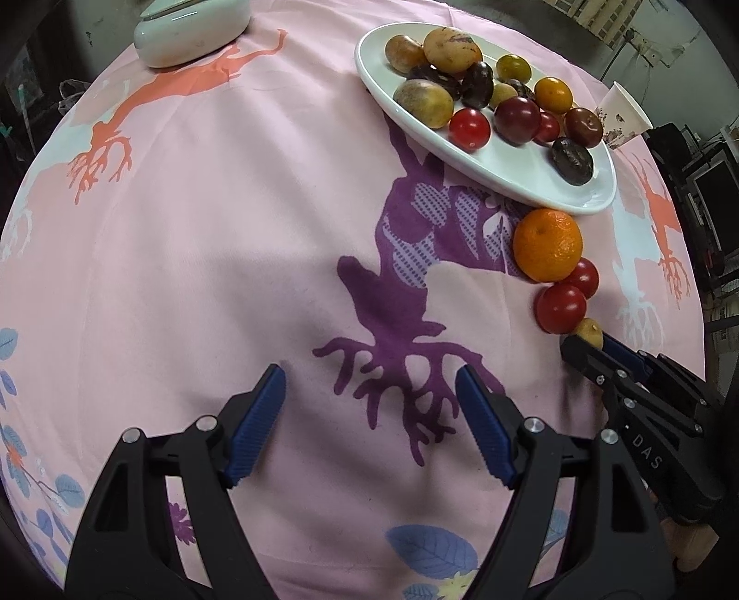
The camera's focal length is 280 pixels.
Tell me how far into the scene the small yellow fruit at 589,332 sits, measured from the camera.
That's 13.9cm.
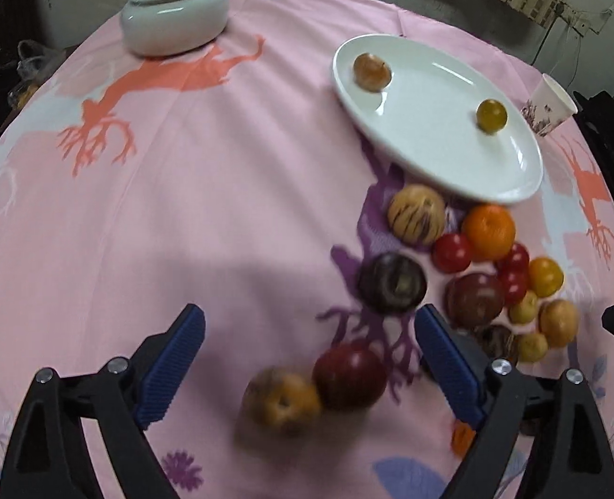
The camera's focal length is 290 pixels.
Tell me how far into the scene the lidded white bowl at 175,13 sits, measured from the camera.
That's 20.4cm.
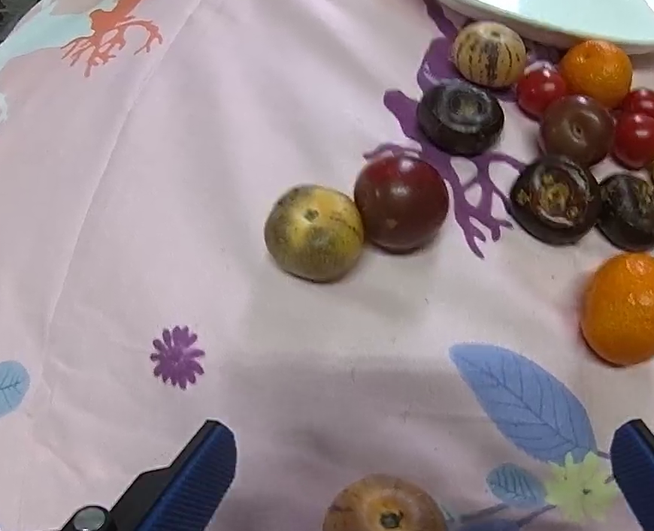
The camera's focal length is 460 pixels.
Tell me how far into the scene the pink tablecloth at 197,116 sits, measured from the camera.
That's 25.1cm.
